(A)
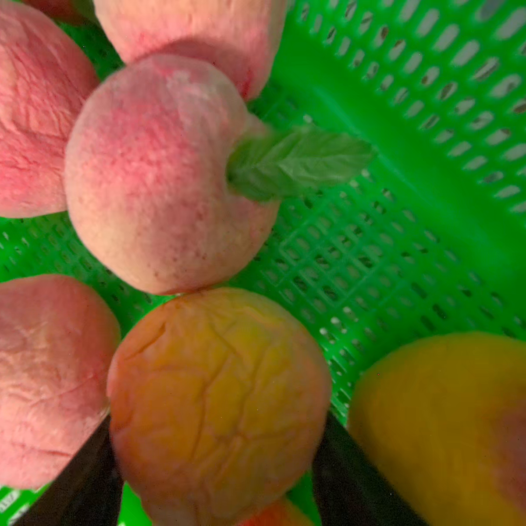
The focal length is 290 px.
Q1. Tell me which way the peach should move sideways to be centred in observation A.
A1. Right

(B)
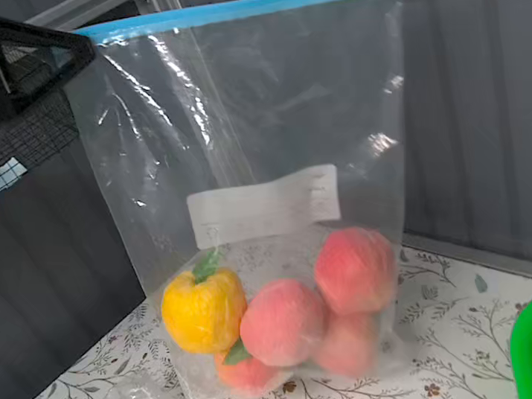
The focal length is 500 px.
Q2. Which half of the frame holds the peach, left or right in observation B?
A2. Right

